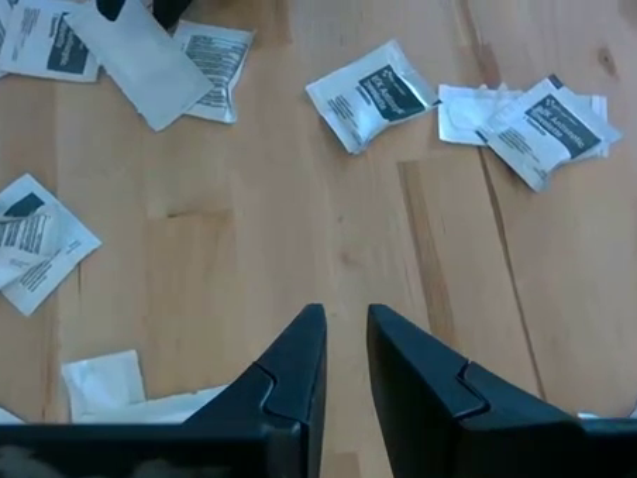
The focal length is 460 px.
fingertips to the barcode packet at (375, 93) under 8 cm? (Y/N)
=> N.
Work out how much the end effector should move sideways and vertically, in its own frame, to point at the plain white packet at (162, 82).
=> Left: 9.2 cm, then up: 5.4 cm.
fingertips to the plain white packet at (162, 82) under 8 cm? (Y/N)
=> N.
